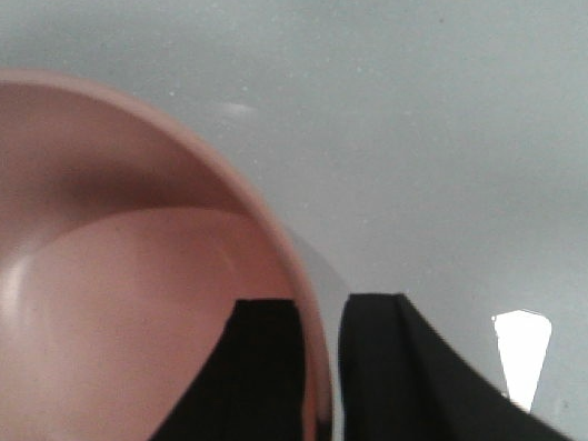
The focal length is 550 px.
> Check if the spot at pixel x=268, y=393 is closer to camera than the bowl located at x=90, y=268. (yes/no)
yes
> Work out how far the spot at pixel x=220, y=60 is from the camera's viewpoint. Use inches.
6.3 inches
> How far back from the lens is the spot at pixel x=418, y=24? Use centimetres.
15.2 centimetres
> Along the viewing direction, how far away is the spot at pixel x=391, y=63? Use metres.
0.154 metres
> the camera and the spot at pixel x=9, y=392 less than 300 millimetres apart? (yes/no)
yes
